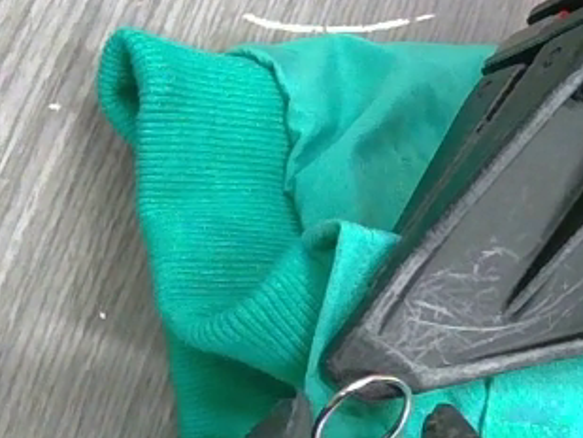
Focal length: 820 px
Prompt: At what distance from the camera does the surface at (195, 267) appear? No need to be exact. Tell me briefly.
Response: 18 centimeters from the camera.

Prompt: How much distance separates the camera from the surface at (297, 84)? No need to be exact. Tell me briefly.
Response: The depth is 21 centimeters.

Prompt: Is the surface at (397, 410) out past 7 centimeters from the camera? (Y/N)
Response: Y

